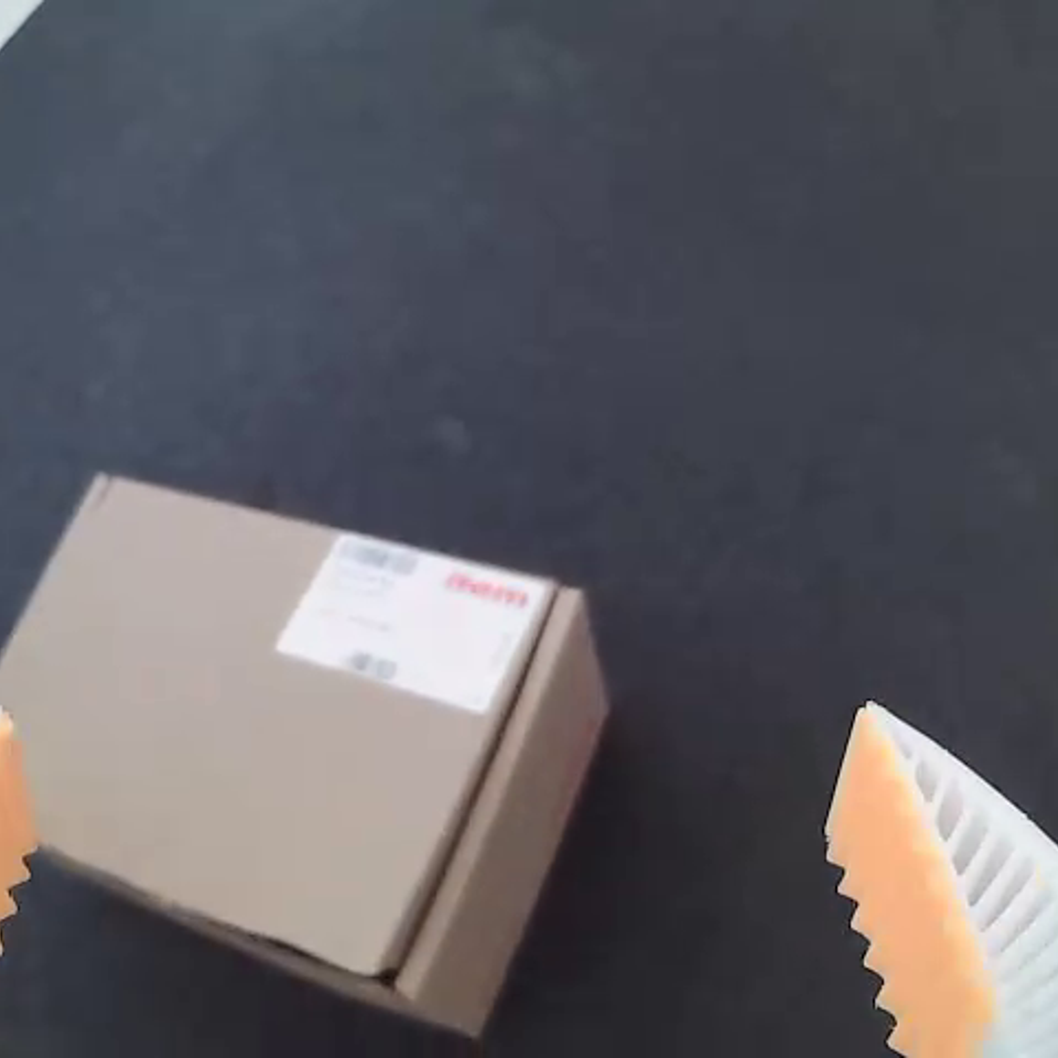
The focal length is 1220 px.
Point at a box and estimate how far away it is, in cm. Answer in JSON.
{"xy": [250, 752], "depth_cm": 34.0}
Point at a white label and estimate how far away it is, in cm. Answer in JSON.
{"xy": [413, 620], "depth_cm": 35.2}
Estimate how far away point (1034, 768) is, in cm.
36.6
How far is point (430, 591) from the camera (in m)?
0.356
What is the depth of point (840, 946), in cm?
35.6
